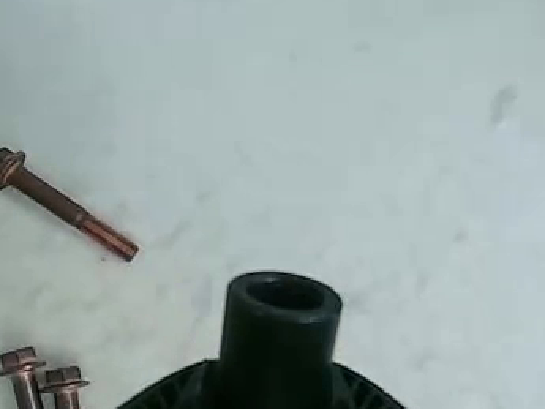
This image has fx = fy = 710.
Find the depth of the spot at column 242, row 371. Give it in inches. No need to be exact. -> 5 inches
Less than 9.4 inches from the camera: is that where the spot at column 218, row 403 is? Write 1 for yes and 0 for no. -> 1
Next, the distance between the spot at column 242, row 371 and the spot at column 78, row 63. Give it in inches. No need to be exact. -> 10 inches
